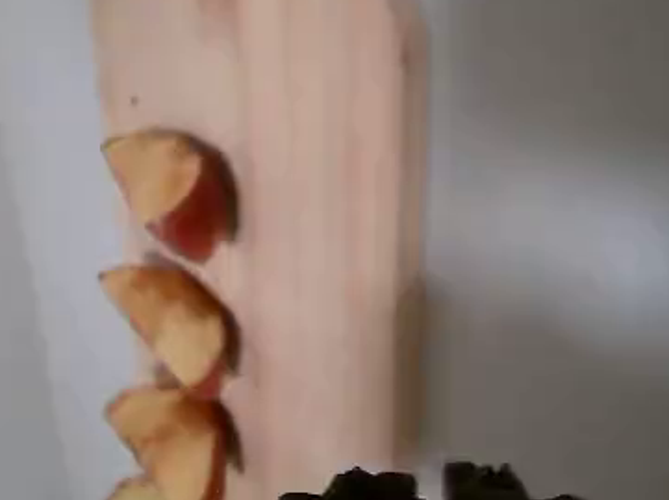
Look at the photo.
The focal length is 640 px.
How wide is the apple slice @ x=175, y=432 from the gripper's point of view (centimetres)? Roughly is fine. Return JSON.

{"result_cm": 2}

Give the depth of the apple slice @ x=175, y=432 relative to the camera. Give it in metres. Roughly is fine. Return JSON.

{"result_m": 0.16}

